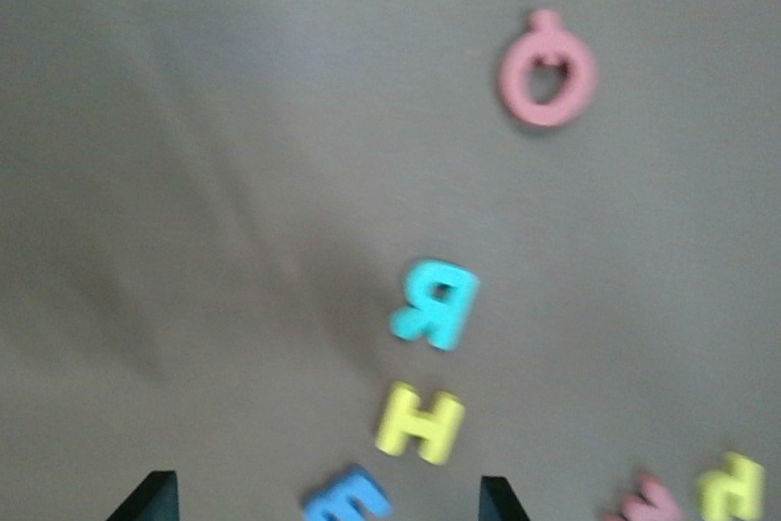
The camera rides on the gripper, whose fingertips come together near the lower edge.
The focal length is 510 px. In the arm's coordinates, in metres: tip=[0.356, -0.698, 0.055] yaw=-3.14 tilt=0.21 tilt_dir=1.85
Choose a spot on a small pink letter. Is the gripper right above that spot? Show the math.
Small pink letter: at (547, 44)
Spot straight below the gripper: (329, 404)
Error right in the picture ≈ 0.082 m
Error up in the picture ≈ 0.144 m
Picture right, in the arm's axes = (cos(yaw), sin(yaw)) = (cos(-3.14), sin(-3.14)) = (-1.000, -0.002)
Picture up, in the arm's axes = (-sin(yaw), cos(yaw)) = (0.002, -1.000)
Move = error right * picture right + error up * picture up = 0.082 * (-1.000, -0.002) + 0.144 * (0.002, -1.000) = (-0.082, -0.144) m
Target = tip + move = (0.356, -0.698) + (-0.082, -0.144) = (0.274, -0.842) m
Distance to move = sqrt((-0.082)^2 + (-0.144)^2) = 0.166 m
Lined up (within 0.02 m)? 0.166 >= 0.02, so no
